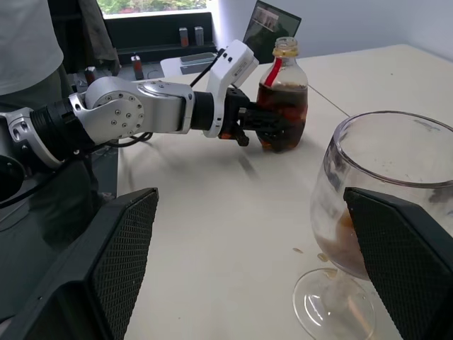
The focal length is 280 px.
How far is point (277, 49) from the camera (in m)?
0.35
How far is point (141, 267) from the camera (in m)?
0.09
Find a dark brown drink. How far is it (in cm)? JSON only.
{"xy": [285, 99], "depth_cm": 36.1}
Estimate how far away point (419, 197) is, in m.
0.12
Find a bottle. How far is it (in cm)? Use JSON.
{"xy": [284, 85], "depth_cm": 35.3}
